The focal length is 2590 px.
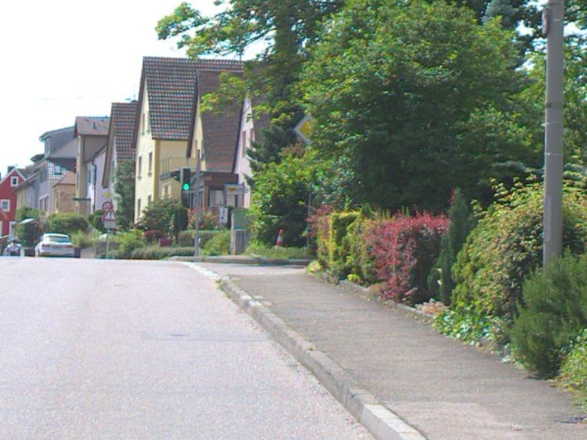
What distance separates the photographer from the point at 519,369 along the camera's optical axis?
19.5 metres

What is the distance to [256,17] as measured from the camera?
63413 mm

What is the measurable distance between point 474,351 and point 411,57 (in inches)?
663

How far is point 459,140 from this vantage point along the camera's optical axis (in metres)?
38.3

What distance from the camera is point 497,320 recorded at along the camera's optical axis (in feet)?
73.1

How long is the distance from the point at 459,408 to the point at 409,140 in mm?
22016

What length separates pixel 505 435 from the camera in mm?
14500

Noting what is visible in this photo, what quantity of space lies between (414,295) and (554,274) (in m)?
8.61

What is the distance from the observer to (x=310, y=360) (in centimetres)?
2238

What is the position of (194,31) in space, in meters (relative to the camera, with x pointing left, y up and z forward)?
(2.49, 4.71, 65.15)

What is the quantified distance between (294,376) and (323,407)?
2828 millimetres

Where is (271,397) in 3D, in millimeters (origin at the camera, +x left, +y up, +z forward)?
(150, -1242, 18272)

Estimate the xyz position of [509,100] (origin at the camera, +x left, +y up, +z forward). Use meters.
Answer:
(-3.19, 1.76, 38.51)

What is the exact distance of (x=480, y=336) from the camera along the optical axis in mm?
22470

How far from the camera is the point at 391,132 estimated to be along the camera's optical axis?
126ft

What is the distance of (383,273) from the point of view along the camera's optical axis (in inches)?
1248
